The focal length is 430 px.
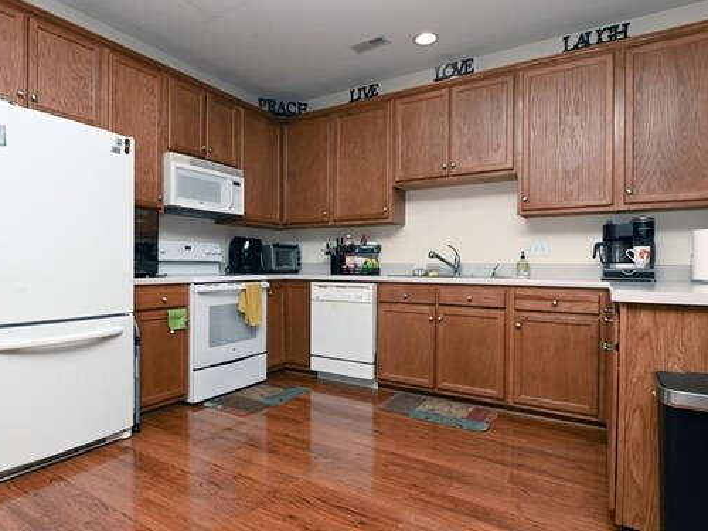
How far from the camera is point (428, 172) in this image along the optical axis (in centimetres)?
348

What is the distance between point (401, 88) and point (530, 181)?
58.0 inches

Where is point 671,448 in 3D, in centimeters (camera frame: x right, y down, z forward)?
(89, 52, 127)

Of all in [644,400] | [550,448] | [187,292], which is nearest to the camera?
[644,400]

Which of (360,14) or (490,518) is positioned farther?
(360,14)

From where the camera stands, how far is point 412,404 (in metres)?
3.02

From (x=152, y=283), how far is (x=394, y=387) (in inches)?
75.5

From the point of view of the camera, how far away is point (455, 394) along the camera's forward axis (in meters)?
3.07

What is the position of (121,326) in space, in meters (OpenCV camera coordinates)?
(-1.27, 0.33, 2.26)

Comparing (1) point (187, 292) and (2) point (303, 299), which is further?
(2) point (303, 299)

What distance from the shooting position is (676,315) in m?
1.47

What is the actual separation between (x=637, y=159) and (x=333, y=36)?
2165mm

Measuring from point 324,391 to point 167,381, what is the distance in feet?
3.83

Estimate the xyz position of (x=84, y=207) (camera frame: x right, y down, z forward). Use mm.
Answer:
(-1361, -292, 2098)

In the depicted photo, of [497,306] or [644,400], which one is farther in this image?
[497,306]

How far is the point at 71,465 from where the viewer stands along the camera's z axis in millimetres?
1975

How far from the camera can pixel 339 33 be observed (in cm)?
311

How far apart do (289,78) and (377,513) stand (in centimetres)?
350

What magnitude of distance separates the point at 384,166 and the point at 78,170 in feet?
7.54

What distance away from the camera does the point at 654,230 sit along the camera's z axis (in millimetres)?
2934

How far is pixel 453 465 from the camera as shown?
2126 mm

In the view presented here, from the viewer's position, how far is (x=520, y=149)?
3.13 metres

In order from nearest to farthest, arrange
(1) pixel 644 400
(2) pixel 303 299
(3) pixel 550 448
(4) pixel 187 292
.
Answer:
(1) pixel 644 400 < (3) pixel 550 448 < (4) pixel 187 292 < (2) pixel 303 299
